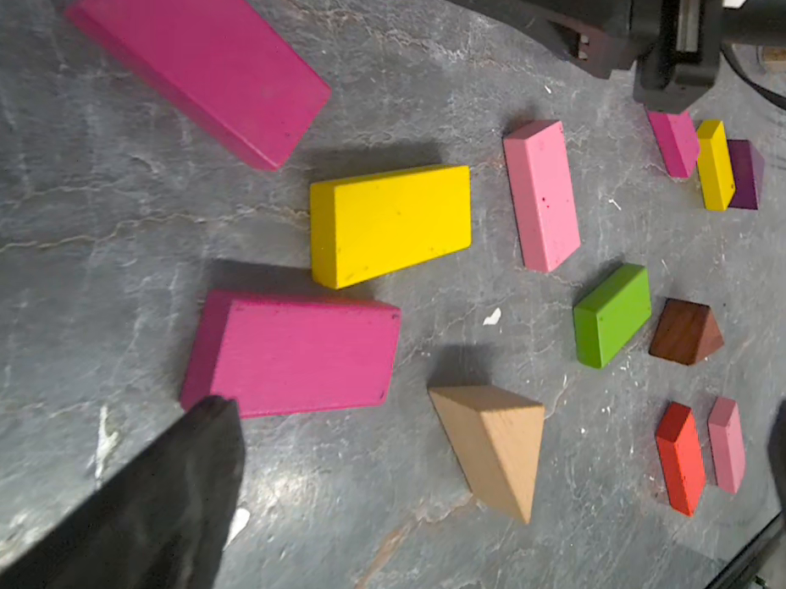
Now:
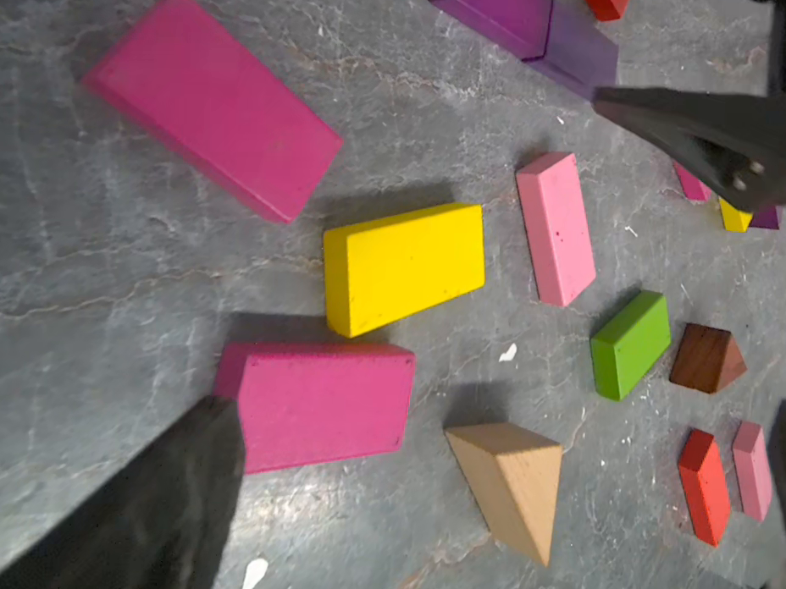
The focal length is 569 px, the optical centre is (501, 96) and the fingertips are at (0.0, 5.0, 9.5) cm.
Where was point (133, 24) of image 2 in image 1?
out of view
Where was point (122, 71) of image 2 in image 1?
[105, 1]
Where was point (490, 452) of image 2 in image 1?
[475, 409]
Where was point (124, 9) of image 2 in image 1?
out of view
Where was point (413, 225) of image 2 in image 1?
[400, 180]
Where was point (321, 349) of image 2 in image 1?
[306, 299]
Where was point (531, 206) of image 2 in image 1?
[518, 171]
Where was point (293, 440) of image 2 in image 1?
[277, 388]
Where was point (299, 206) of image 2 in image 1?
[285, 155]
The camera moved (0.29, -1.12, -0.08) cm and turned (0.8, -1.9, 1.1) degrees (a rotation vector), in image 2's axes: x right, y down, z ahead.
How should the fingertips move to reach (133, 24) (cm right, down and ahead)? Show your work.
Match in image 1: out of view, so can't triangulate
Depth ≈ 14.7 cm
Right of the camera = (x - centre x) × depth / focal length = (133 - 501) × 14.7 / 569 = -9.5 cm
Down from the camera = (y - centre y) × depth / focal length = (24 - 96) × 14.7 / 569 = -1.9 cm
From the fingertips = (right, down, depth) - fingertips = (-9.5, -1.9, 14.7) - (0.0, 5.0, 9.5) = (-9.5, -6.9, 5.2) cm
Between the fingers? no
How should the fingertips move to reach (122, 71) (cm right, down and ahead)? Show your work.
Match in image 1: (105, 1)
Lens distortion: small, but non-square pixels can throw off triangulation
Depth ≈ 13.2 cm
Right of the camera = (x - centre x) × depth / focal length = (122 - 501) × 13.2 / 569 = -8.8 cm
Down from the camera = (y - centre y) × depth / focal length = (71 - 96) × 13.2 / 569 = -0.6 cm
From the fingertips = (right, down, depth) - fingertips = (-8.8, -0.6, 13.2) - (0.0, 5.0, 9.5) = (-8.8, -5.6, 3.7) cm
Between the fingers? no
